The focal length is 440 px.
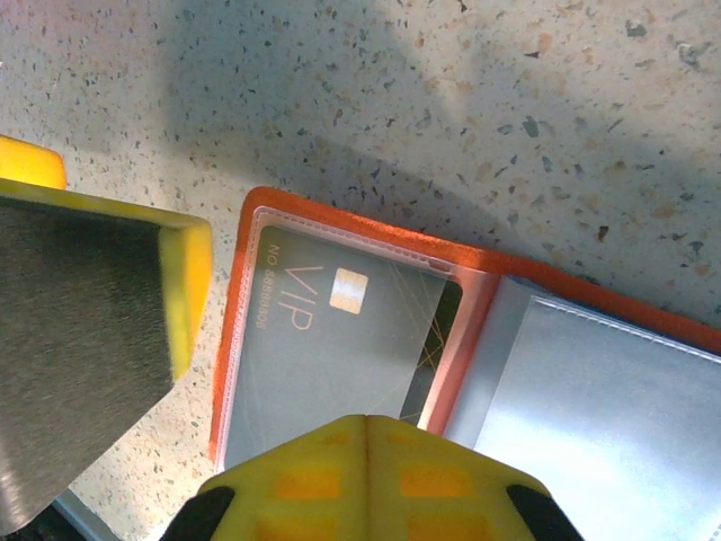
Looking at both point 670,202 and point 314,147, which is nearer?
point 670,202

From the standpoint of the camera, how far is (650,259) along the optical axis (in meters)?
0.10

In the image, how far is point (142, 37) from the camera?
164 mm

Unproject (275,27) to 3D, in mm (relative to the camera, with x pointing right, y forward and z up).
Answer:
(-27, 134, 76)

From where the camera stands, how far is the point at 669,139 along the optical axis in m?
0.09

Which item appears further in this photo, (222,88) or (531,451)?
(222,88)

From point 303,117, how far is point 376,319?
6.7 centimetres

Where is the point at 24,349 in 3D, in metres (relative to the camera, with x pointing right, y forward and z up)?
(-0.051, 0.066, -0.011)

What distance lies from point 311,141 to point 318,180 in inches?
0.48

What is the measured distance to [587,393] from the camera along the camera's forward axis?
0.315 feet

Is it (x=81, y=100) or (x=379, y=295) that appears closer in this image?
(x=379, y=295)

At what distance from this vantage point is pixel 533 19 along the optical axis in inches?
3.91

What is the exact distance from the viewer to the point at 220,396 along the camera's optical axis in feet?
0.45

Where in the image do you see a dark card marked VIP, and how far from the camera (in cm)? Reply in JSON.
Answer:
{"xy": [361, 321], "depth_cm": 11.5}

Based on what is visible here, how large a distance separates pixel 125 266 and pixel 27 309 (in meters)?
0.02

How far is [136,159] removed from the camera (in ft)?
0.59

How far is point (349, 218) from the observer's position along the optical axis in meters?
0.11

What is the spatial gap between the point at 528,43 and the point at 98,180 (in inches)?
7.20
